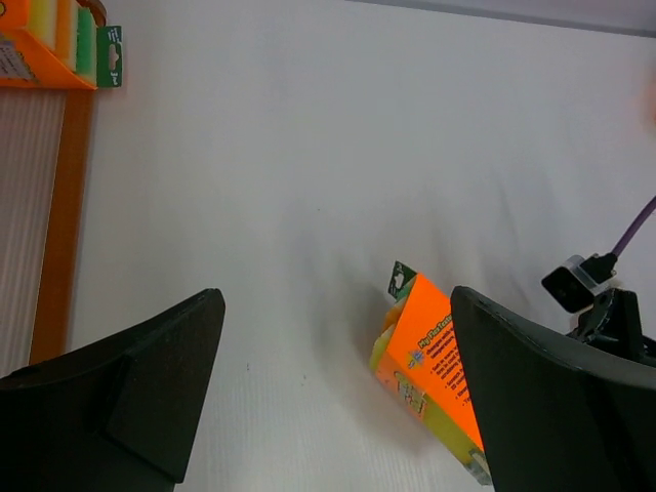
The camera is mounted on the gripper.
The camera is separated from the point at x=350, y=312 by 38 cm.
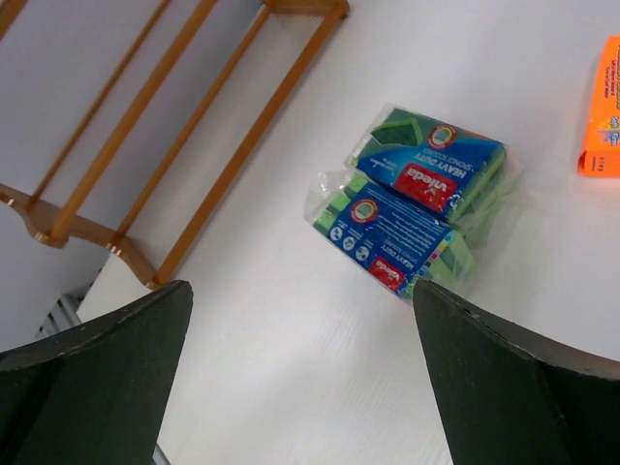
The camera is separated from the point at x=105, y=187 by 66 cm.
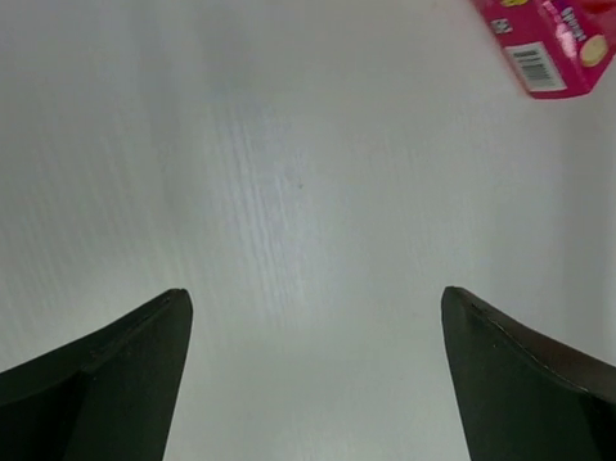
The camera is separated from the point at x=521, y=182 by 34 cm.
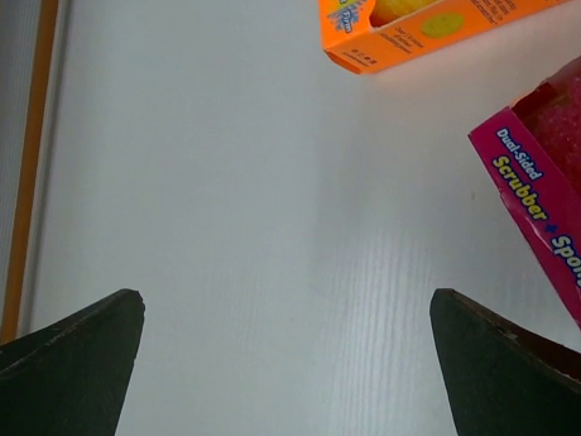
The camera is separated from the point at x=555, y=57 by 21 cm.
